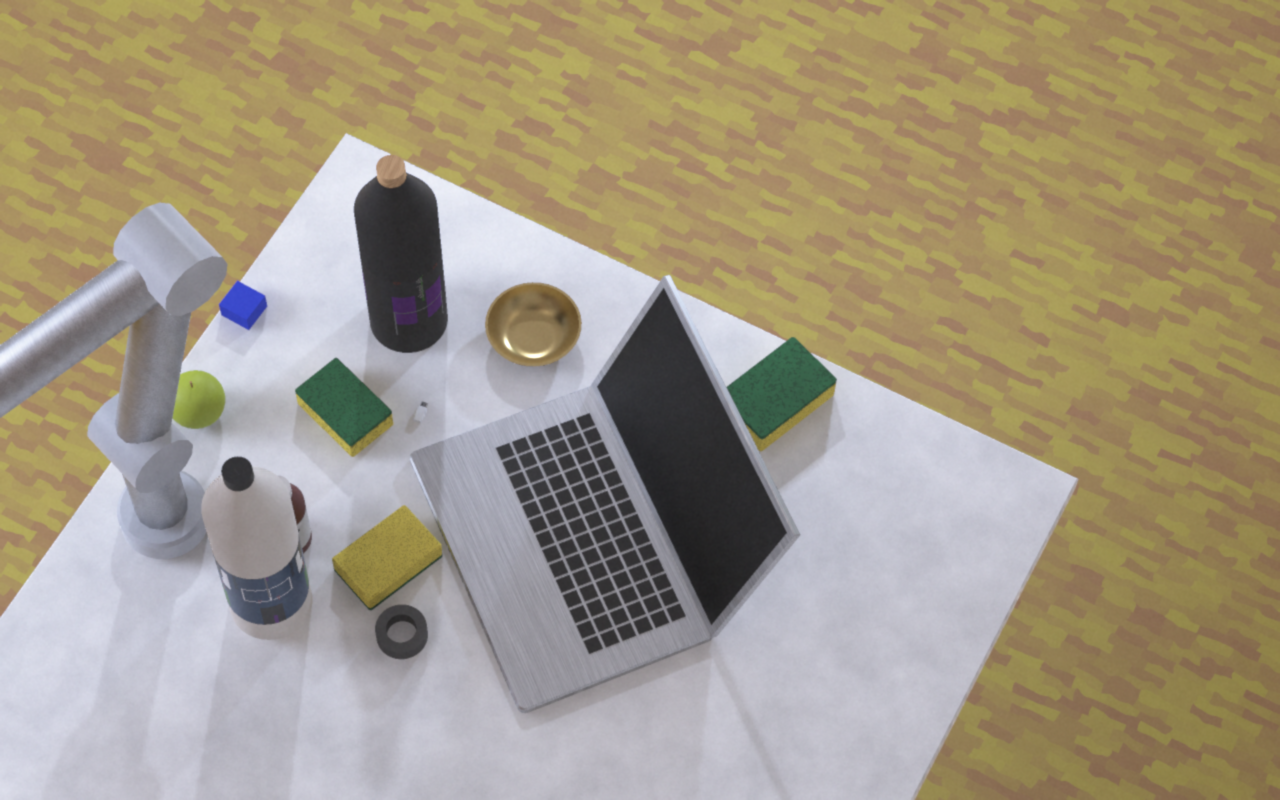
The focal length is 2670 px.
### Pixel (1119, 161) vs the laptop located at (610, 514): is the first one nearer the camera? (yes/no)
no

### The sponge located at (781, 391) vs pixel (1127, 587): is the first one nearer the camera? (yes/no)
yes

### The bowl located at (533, 324) vs pixel (221, 71): is the first one nearer the camera? (yes/no)
yes

### Let me know the depth of pixel (251, 319). (in metres)
2.97

### Give the 3D distance separating pixel (726, 552) and the bowl located at (533, 324). (in metres)
0.39

### Pixel (720, 513): more than 5 m from the lens or not? (yes/no)
no

